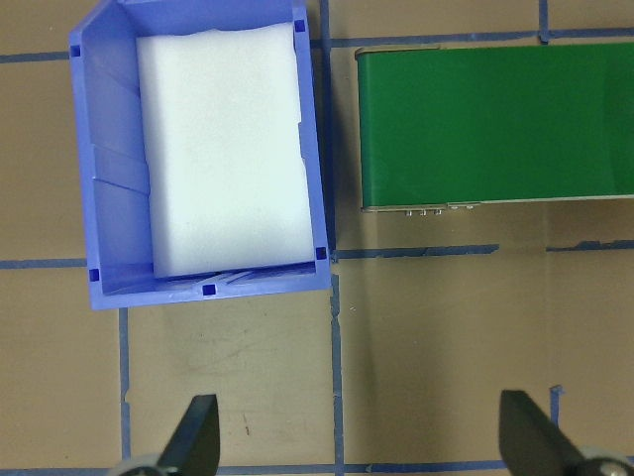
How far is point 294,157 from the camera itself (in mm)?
479

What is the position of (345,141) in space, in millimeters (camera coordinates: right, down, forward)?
(28, -109, 515)

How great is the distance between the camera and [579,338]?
1.647ft

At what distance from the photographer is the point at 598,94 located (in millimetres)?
431

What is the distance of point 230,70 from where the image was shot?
0.486m

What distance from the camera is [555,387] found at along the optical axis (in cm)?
50.2

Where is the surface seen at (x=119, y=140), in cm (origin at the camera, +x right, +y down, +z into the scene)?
(-19.1, -9.3, 43.6)

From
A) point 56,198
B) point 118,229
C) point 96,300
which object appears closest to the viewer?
point 96,300

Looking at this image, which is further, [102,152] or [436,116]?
[436,116]

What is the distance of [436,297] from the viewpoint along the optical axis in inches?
20.02

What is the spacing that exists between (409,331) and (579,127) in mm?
265

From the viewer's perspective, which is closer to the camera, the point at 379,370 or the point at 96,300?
the point at 96,300

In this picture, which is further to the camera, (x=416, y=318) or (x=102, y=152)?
(x=416, y=318)

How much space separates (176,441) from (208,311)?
41.5 cm

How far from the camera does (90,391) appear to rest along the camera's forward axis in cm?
52.2

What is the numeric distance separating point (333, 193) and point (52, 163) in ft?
1.066

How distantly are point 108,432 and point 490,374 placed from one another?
1.428ft

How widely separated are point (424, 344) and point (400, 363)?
34mm

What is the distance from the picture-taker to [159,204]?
484mm

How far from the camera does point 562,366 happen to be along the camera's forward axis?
50.2 cm

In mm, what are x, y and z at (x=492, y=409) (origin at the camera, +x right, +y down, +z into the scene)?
(190, 188, 504)

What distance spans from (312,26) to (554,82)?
262mm

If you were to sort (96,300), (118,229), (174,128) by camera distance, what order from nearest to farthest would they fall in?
1. (96,300)
2. (118,229)
3. (174,128)
